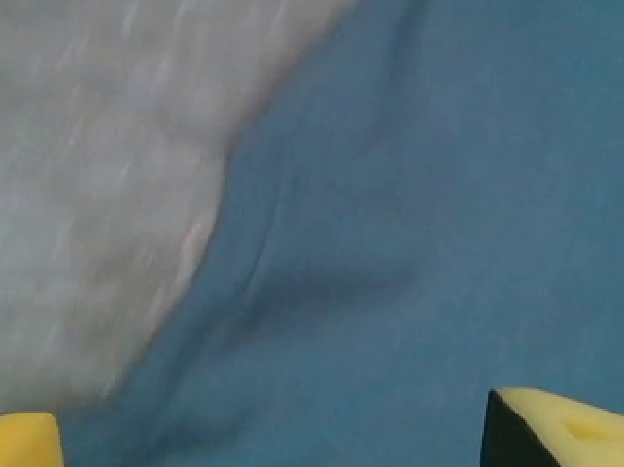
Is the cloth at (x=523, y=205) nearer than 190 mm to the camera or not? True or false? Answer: False.
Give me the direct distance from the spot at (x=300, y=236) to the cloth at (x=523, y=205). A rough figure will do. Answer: Approximately 90 mm.
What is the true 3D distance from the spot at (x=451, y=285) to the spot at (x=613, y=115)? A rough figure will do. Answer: Approximately 99 mm.
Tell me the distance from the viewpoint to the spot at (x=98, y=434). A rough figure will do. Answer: Approximately 266 mm.
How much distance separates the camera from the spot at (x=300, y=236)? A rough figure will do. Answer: Approximately 285 mm.
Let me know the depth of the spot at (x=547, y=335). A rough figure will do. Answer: Approximately 304 mm.
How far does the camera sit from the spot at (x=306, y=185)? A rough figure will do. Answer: Approximately 286 mm.
